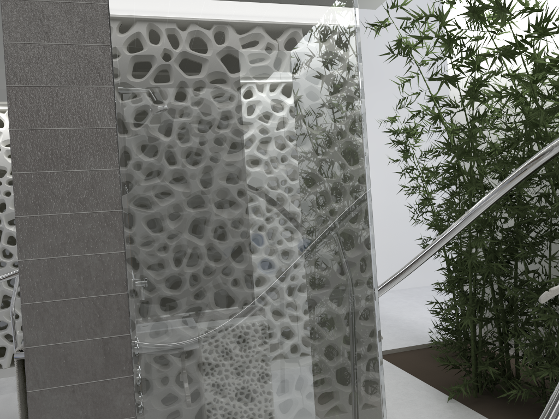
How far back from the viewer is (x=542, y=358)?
12.0ft

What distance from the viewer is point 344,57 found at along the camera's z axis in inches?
70.3

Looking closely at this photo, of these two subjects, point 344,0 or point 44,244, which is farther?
point 344,0

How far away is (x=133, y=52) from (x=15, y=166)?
513 millimetres

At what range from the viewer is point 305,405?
172cm

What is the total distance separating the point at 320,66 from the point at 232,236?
69 cm

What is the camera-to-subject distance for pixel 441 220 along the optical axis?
4.92 m

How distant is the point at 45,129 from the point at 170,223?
1.58 ft

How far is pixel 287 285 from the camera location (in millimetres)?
1708

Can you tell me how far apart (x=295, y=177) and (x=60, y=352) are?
949 mm

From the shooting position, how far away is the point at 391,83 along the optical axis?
9614 millimetres

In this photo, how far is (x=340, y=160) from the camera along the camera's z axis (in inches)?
69.8

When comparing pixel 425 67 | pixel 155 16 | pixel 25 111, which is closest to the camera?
pixel 25 111

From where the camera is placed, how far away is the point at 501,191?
2307 millimetres

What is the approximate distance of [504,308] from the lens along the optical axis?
13.5ft

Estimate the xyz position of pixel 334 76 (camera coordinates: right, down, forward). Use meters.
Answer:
(0.20, -0.49, 1.77)

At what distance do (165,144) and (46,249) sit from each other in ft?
1.62

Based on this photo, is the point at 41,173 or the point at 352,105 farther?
the point at 352,105

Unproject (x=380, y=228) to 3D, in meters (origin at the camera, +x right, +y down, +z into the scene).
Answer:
(1.98, 0.38, 9.48)

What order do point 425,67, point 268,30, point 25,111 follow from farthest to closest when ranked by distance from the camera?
point 425,67 > point 268,30 > point 25,111

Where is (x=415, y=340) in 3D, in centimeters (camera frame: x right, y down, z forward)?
(168, 162, 596)

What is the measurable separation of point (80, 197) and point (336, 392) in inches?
43.6

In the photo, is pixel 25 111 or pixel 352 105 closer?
pixel 25 111
